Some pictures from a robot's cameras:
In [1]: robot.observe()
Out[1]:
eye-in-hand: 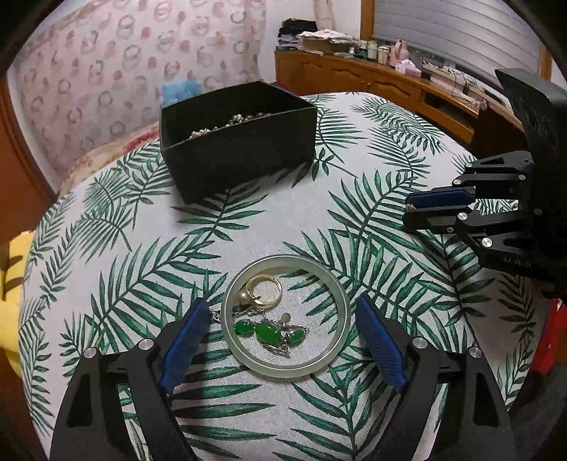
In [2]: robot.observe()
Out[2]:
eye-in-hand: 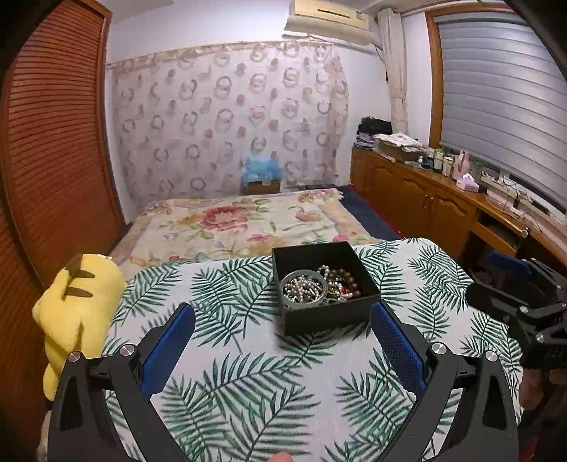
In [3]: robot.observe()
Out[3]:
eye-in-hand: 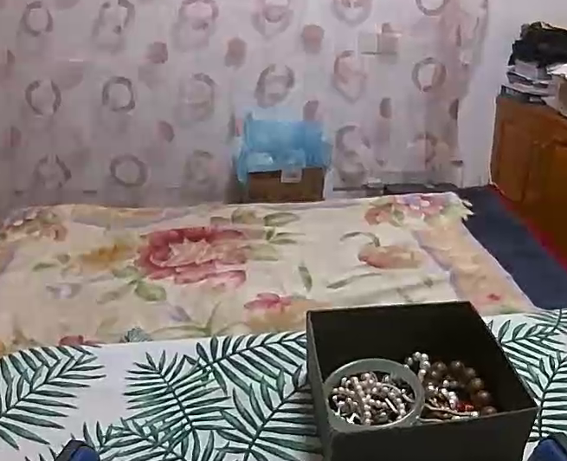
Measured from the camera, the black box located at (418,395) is 0.334 meters away.
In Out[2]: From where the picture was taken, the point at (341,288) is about 0.328 meters away.
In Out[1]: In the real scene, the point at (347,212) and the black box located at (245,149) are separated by 0.094 meters, point to point.
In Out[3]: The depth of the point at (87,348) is 0.435 meters.
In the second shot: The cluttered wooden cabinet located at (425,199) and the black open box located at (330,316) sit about 1.469 meters from each other.
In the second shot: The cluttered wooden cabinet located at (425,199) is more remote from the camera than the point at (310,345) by 1.039 meters.
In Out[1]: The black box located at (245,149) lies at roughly 0.157 meters from the camera.
